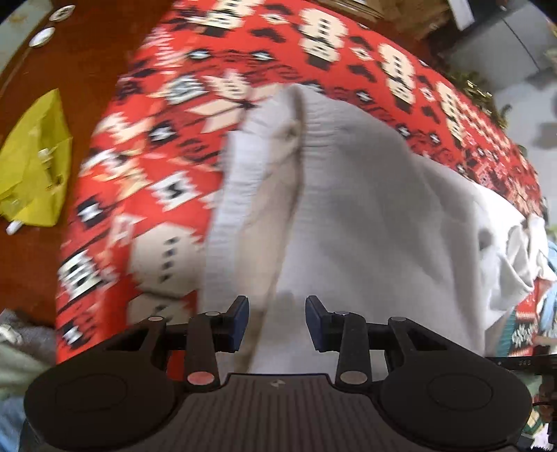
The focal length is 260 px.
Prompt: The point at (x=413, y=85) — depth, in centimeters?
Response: 29.8

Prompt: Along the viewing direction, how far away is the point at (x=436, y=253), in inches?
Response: 7.4

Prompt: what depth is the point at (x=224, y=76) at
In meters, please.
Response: 0.213

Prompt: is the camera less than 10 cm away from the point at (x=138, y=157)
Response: no

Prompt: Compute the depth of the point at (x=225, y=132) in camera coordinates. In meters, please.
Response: 0.209

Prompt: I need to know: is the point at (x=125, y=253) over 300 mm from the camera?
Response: no

